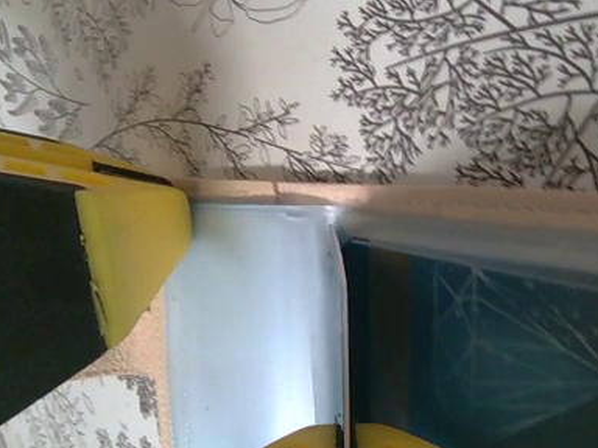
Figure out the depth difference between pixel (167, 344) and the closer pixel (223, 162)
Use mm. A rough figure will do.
approx. 30 mm
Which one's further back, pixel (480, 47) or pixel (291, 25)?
pixel (291, 25)
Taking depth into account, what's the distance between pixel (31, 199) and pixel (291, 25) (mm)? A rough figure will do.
approx. 64 mm
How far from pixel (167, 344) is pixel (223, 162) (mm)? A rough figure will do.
approx. 63 mm
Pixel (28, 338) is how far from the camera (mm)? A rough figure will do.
approx. 121 mm
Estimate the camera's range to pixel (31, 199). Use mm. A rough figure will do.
approx. 115 mm
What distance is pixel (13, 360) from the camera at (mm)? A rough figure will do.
approx. 121 mm
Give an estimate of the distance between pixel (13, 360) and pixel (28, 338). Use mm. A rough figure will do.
approx. 5 mm
